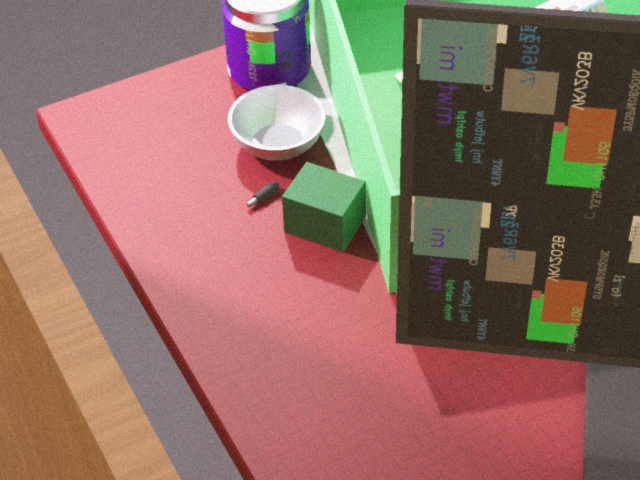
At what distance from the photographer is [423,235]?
1021mm

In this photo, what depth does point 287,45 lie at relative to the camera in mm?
1402

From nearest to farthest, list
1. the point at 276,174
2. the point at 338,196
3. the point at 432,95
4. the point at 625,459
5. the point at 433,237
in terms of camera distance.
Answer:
the point at 432,95 < the point at 433,237 < the point at 625,459 < the point at 338,196 < the point at 276,174

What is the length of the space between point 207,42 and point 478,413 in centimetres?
150.8

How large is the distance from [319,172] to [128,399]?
2.577 feet

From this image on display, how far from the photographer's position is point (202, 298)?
4.131ft

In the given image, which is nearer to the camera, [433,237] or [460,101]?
[460,101]

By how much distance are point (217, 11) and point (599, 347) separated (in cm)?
166.0

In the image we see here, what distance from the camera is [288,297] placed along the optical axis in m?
1.258

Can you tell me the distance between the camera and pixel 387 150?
1.380 metres

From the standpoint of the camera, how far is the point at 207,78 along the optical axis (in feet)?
4.803

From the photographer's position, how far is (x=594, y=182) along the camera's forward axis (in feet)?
3.148

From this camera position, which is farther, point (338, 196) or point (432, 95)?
point (338, 196)

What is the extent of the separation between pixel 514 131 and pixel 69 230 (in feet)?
4.605

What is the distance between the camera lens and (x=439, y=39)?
0.892 meters

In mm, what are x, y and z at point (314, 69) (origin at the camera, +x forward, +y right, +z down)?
(1470, -6, -175)

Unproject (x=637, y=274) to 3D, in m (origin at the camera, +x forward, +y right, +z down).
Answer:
(1.018, 0.226, 0.025)

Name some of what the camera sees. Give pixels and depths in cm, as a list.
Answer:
- bowl [276,121]: 140.9 cm
- block [324,206]: 126.8 cm
